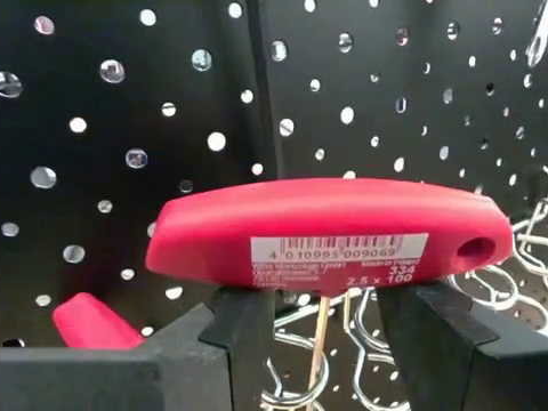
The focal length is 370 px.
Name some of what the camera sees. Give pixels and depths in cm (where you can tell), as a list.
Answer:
- red T-handle key (327, 233): 7.9 cm
- thin shaft (320, 341)

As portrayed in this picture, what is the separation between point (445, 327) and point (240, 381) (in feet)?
0.125

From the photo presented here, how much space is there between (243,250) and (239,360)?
0.080ft

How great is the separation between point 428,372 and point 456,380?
0.010 meters

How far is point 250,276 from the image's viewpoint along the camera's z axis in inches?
3.39

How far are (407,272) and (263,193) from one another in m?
0.038

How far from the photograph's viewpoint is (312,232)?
7.9cm

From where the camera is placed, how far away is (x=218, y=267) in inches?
3.32

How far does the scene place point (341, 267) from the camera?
8.5 cm

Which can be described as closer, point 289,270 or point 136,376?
point 136,376

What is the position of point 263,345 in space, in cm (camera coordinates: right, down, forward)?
(-0.2, 3.2, 8.4)

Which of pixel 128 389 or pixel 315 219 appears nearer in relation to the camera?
pixel 128 389

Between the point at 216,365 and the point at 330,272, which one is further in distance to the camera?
the point at 330,272

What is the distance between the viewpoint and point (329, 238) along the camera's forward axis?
8.0 centimetres

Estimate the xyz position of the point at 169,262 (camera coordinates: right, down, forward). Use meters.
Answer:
(-0.023, 0.013, 0.084)

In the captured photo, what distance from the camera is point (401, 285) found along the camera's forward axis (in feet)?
0.277

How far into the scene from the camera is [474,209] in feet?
0.254

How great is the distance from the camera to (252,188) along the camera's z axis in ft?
0.280
